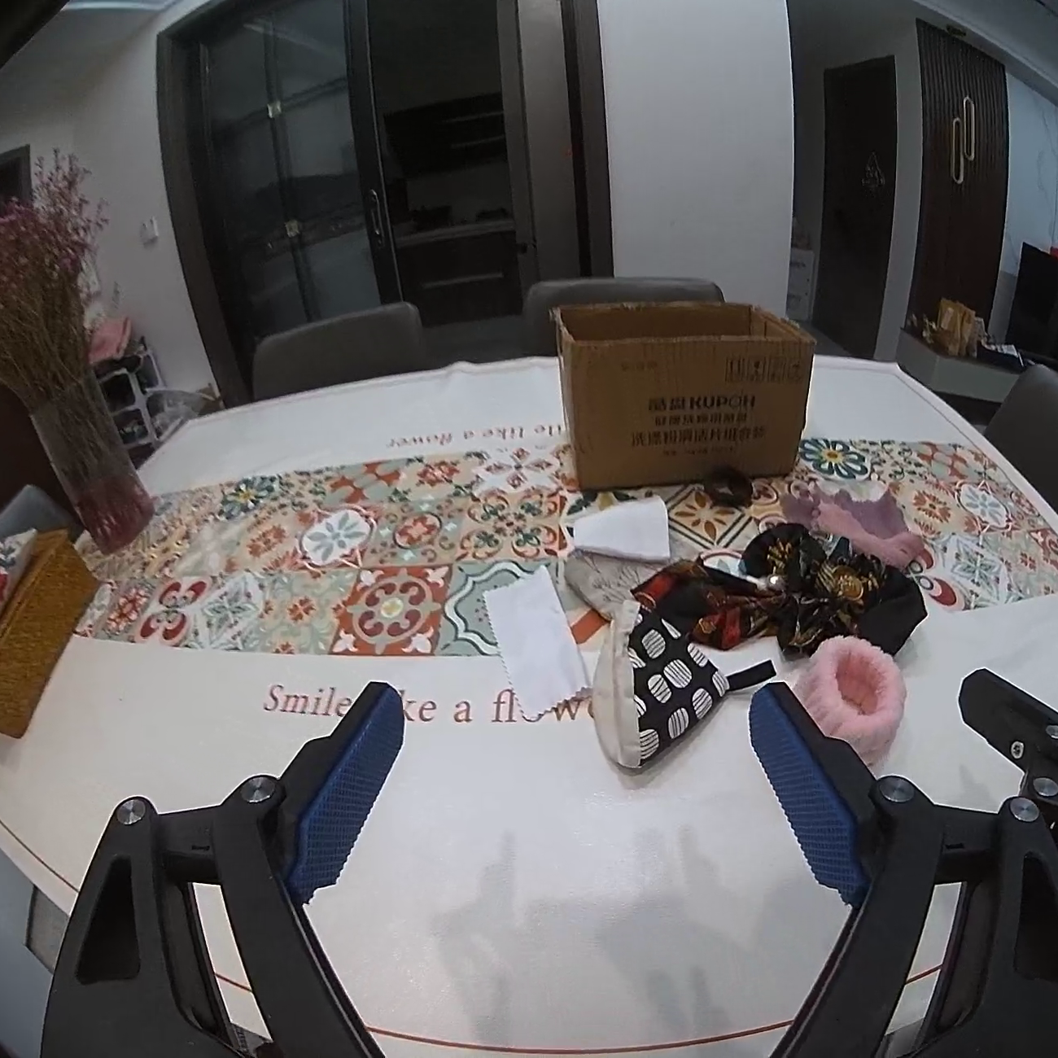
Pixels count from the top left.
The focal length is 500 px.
Of the white cloth at (538,648) and the cardboard box at (678,391), the larger object in real life is the cardboard box.
Pushing the pink cloth at (872,526) to the oven mitt at (655,684) moves it, in depth from the camera, closer
Which way the pink cloth at (872,526) moves to reach the white cloth at (538,648), left or right in the image: left.
Pushing the oven mitt at (655,684) to the cardboard box at (678,391) moves it, in depth from the camera, farther
Since the cardboard box at (678,391) won't move, the pink cloth at (872,526) must go to the left in the image to meet it.
